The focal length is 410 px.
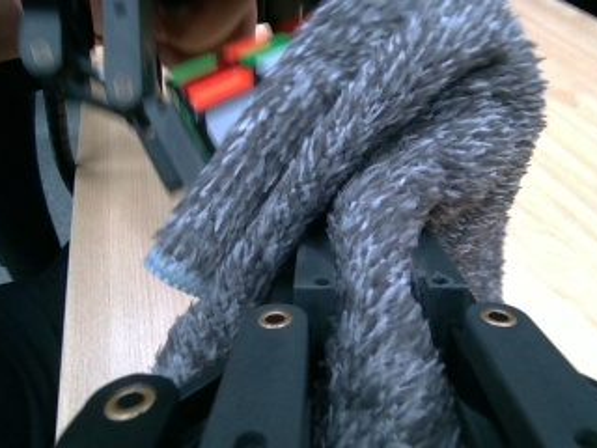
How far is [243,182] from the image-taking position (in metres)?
0.083

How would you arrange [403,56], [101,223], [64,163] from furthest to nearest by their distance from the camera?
[64,163]
[101,223]
[403,56]

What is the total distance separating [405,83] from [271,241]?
40 millimetres

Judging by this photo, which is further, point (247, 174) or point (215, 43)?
point (215, 43)

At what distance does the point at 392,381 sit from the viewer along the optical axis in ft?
0.198

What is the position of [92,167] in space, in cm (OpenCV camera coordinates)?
(-14.5, -4.0, 29.7)

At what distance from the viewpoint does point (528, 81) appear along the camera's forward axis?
80 millimetres

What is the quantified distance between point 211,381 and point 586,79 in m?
0.466

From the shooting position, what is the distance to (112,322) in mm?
214

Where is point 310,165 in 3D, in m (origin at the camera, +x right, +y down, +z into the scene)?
(0.003, -0.012, 0.081)

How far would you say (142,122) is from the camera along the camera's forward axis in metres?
0.118

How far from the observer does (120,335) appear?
0.209m

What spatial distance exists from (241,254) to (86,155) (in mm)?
272

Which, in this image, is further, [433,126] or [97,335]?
[97,335]

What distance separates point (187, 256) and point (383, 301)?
0.135 feet

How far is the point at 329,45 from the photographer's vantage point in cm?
8.2

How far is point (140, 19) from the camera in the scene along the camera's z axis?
12.0cm

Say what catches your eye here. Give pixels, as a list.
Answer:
- grey cloth (374, 168)
